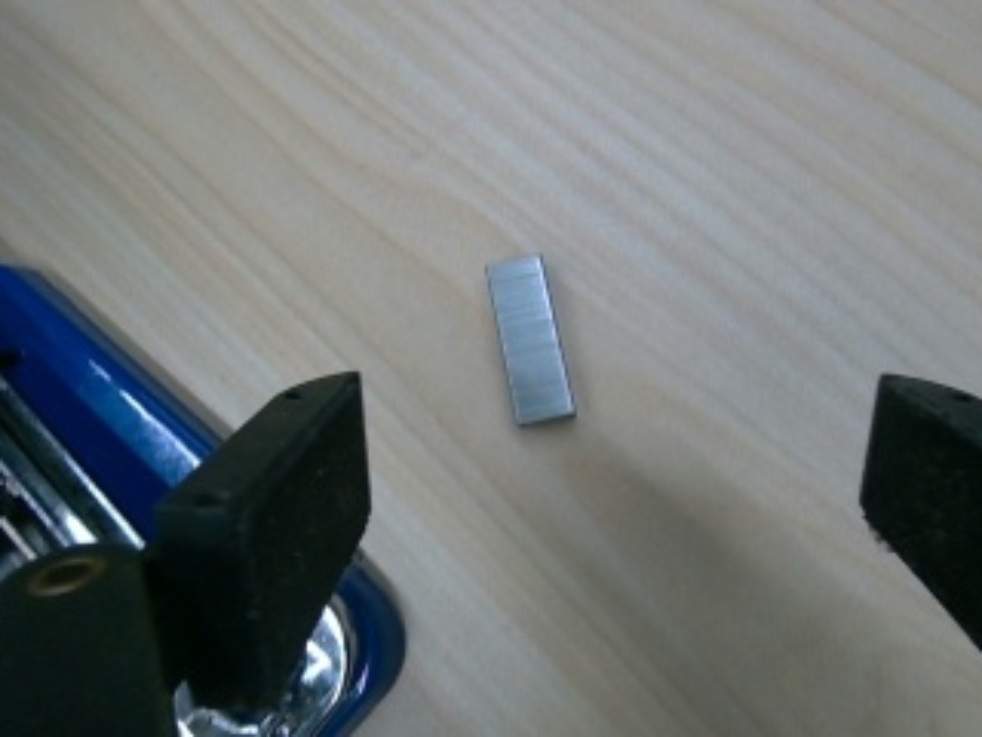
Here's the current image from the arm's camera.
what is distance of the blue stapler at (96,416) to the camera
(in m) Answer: 0.142 meters
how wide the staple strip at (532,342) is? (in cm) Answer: 1.2 centimeters
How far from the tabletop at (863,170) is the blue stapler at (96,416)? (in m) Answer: 0.179 meters
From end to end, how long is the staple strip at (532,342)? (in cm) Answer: 3.6 centimeters
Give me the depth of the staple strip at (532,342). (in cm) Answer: 14.3 centimeters
